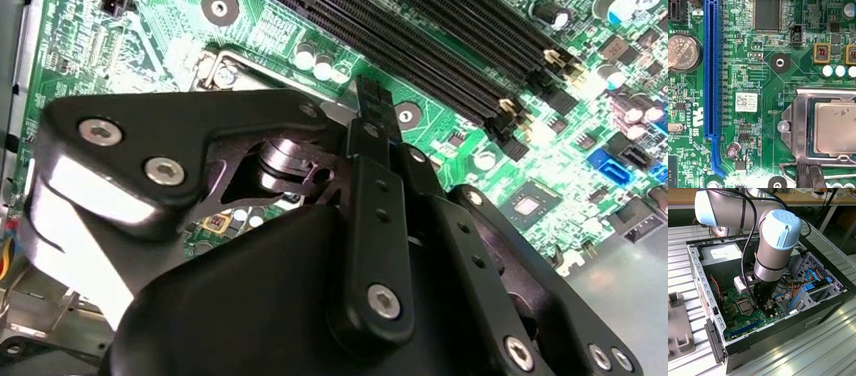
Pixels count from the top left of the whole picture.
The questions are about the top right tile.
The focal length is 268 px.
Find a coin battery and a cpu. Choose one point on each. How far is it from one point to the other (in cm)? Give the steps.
Coin battery: at (679, 53), depth ≈ 15.2 cm
Cpu: at (841, 125), depth ≈ 15.7 cm
Difference in the image plane ≈ 10.3 cm
Depth difference = 15.7 − 15.2 = 0.5 cm
Distance = √(difference in the image plane² + depth difference²) = √(10.3² + 0.5²) = 10.3 cm
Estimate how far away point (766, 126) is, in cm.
16.2
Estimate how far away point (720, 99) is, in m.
0.157
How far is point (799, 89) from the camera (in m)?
0.158
